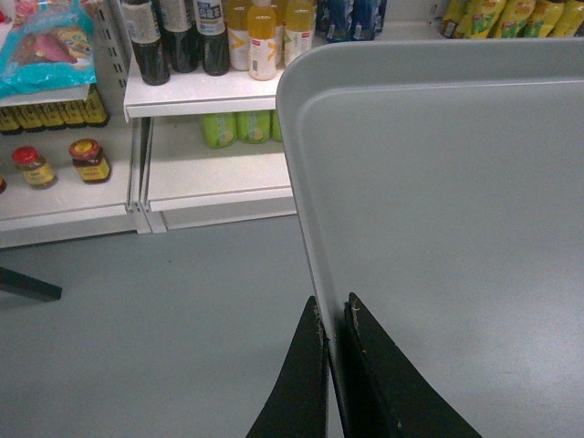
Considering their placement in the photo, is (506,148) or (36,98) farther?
(36,98)

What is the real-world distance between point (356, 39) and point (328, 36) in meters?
0.082

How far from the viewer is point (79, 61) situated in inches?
29.54

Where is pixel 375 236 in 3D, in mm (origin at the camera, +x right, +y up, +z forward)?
(25, -3, 118)

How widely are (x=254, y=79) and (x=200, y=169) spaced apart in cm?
31.1

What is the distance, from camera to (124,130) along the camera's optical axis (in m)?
1.156

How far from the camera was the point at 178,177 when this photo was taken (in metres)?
1.044

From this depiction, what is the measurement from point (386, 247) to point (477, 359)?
1.58 inches

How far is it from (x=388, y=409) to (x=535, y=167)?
0.399 feet

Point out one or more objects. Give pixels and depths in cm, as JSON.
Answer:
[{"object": "silver tray", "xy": [447, 237], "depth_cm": 12.1}]

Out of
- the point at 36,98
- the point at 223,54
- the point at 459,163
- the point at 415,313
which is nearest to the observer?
the point at 415,313

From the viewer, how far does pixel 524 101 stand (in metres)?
0.164

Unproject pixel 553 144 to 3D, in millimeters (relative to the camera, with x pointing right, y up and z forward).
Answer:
(105, 34, 150)

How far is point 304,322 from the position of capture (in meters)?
0.083

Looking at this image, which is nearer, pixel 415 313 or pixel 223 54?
pixel 415 313

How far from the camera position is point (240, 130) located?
110.4 centimetres

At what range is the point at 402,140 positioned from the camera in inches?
5.65

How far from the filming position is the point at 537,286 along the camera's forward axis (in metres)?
0.112
